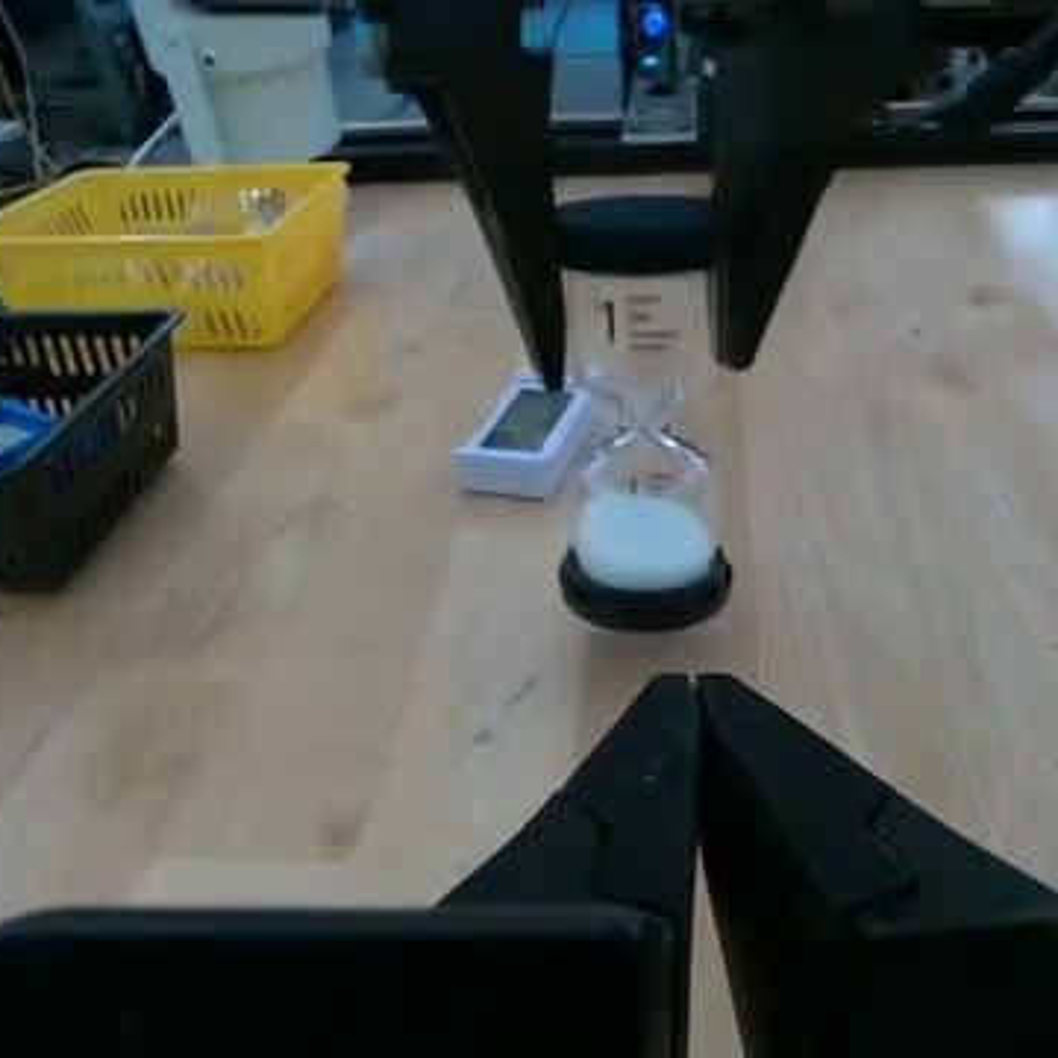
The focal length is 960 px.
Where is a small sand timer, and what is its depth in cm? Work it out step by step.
Position in the image: (645, 574)
Edges: (645, 198), (645, 630)
Apparent size = 630 − 198 = 432 px
Real size ≈ 10.5 cm
Distance from the camera = focal length × real size ÷ apparent size = 960 × 10.5 ÷ 432 = 23.3 cm
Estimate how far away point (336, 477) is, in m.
0.348
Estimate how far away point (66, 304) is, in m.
0.433
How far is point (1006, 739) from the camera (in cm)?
23.4
